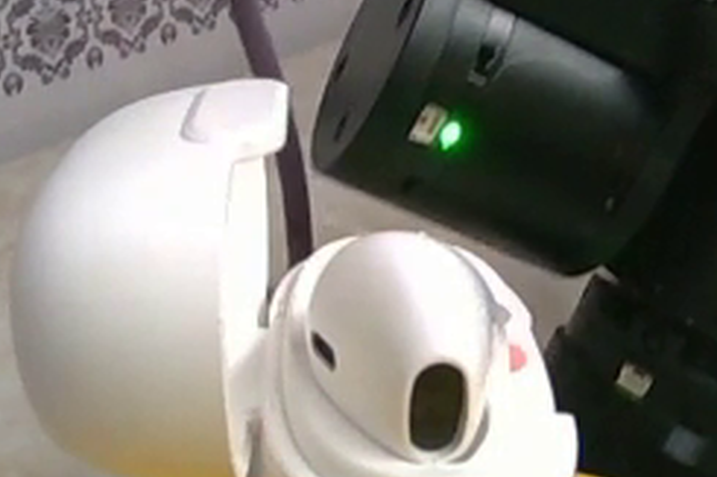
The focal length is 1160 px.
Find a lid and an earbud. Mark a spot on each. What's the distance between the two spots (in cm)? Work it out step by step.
Lid: at (144, 244), depth ≈ 6.9 cm
Earbud: at (405, 326), depth ≈ 7.1 cm
Gap in the image plane ≈ 1.6 cm
Depth gap = 7.1 - 6.9 = 0.2 cm
Straight-line distance = sqrt(gap in the image plane^2 + depth gap^2) = sqrt(1.6^2 + 0.2^2) = 1.6 cm
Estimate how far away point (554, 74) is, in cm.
21.4
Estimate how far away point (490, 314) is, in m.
0.076
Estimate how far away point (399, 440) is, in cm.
7.0
